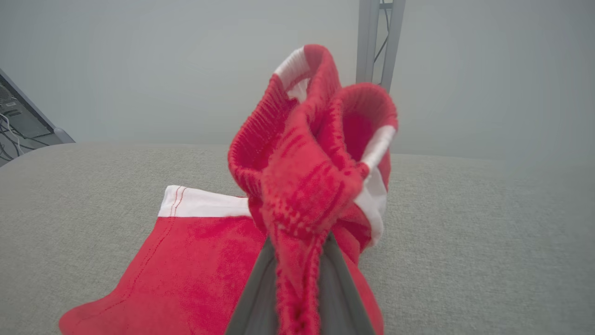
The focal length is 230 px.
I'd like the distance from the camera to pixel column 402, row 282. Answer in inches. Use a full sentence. The range from the camera to pixel column 402, row 282 is 6.6 in.
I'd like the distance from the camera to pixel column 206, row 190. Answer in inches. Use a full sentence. The range from the camera to pixel column 206, row 190 is 10.5 in.
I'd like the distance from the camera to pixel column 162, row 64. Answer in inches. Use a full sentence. The range from the camera to pixel column 162, row 64 is 20.0 in.
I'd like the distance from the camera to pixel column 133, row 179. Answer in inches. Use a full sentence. The range from the camera to pixel column 133, row 179 is 12.1 in.
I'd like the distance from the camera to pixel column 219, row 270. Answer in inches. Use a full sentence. The range from the camera to pixel column 219, row 270 is 7.2 in.
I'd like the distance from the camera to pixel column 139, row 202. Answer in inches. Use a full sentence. The range from the camera to pixel column 139, row 202 is 10.6 in.
